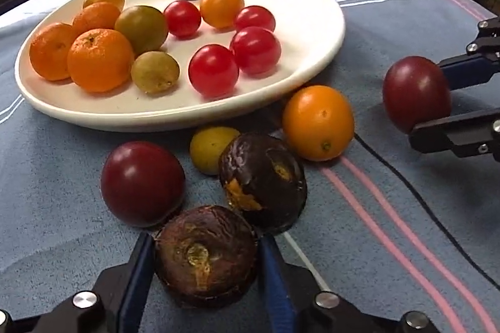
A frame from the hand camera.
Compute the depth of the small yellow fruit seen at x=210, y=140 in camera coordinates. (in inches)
Looking through the camera, the small yellow fruit seen at x=210, y=140 is about 5.7 in away.

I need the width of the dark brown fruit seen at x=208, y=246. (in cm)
The real width of the dark brown fruit seen at x=208, y=246 is roughly 3.6 cm.

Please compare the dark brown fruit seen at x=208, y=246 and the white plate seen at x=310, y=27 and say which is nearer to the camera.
For the dark brown fruit seen at x=208, y=246 versus the white plate seen at x=310, y=27, closer to the camera is the dark brown fruit.

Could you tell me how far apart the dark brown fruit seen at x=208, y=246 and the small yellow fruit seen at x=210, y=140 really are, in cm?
A straight line from the dark brown fruit seen at x=208, y=246 to the small yellow fruit seen at x=210, y=140 would be 5.5 cm long.

